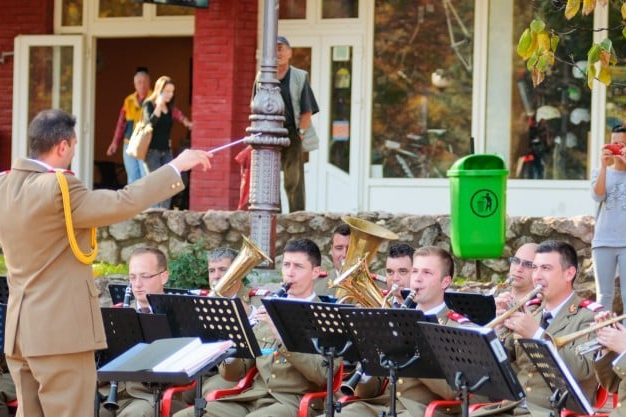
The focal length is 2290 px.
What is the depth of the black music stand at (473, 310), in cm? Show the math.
Endpoints: (446, 305), (496, 309)
Real span ~ 32.2 cm
Span in the image = sqrt((496 - 446)**2 + (309 - 305)**2) = 50 px
Depth = focal length * real span / span in the image = 2290 * 32.2 / 50 = 1474.8 cm
